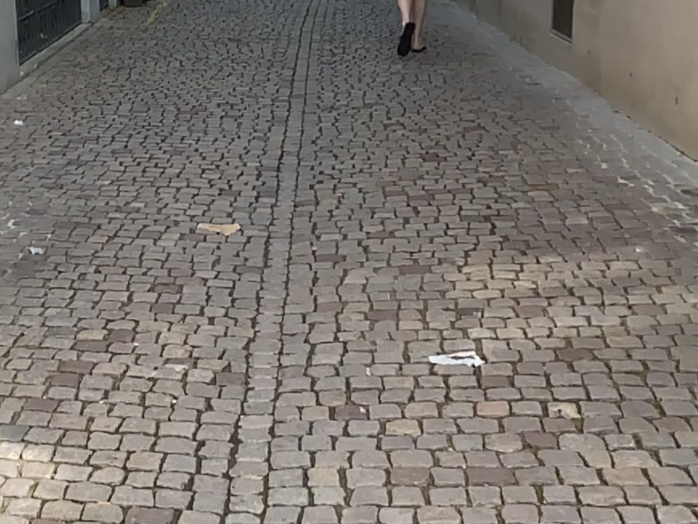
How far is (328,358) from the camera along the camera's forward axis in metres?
4.21

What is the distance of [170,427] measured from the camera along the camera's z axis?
3669mm

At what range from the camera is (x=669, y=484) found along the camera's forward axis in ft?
11.0

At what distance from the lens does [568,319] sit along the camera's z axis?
452 centimetres

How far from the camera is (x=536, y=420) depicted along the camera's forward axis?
3.73m
